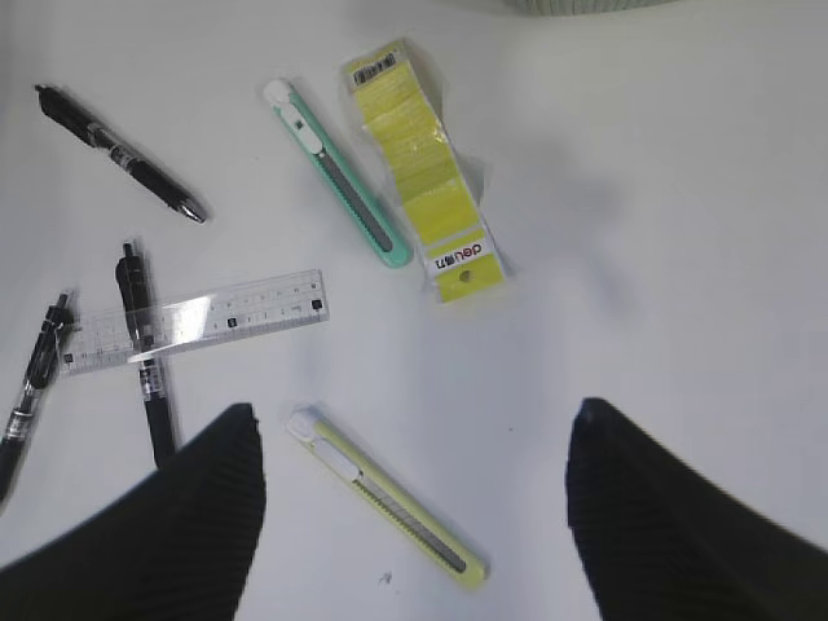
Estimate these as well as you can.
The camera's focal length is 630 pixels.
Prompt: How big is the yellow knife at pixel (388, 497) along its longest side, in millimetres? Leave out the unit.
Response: 131

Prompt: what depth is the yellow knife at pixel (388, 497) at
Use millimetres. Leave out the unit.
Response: 332

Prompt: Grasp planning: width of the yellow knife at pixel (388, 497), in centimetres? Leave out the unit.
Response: 1.7

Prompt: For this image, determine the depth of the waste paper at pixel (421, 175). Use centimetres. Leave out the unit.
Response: 33.9

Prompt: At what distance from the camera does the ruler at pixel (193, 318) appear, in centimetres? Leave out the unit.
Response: 36.8

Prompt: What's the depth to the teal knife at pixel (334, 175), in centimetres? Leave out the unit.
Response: 35.0

